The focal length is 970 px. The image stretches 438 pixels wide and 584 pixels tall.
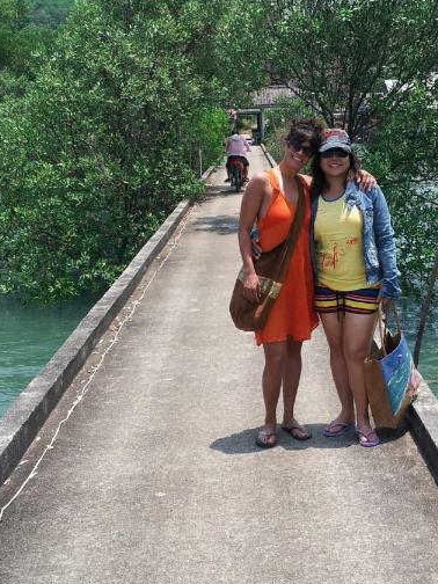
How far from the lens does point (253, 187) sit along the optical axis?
579cm

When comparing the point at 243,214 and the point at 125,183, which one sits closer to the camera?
the point at 243,214

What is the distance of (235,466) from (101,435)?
1271mm

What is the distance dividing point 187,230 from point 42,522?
47.3ft

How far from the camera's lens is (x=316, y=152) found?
18.5 feet

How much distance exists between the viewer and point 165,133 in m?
23.0

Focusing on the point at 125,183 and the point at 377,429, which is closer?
the point at 377,429

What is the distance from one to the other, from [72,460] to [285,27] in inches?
569

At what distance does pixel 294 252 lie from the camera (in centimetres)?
586

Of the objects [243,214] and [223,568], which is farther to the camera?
[243,214]

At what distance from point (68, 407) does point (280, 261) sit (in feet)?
8.42

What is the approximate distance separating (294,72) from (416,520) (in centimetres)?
1634

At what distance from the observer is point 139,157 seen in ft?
72.7

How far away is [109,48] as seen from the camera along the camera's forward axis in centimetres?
2184

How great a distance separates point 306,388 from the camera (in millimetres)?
7966

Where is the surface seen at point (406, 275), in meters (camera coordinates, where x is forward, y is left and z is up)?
(17.93, -3.49, 0.31)

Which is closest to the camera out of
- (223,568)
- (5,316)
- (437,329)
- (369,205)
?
(223,568)

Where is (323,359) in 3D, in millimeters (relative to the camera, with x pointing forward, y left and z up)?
(8926, -966, -623)

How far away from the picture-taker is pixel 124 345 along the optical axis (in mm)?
9901

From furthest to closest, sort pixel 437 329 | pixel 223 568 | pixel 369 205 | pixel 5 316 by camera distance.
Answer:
pixel 5 316 > pixel 437 329 > pixel 369 205 > pixel 223 568

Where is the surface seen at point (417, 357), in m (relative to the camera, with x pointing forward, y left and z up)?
(7.95, -1.64, -0.54)

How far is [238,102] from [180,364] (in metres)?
17.0

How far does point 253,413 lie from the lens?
732 cm
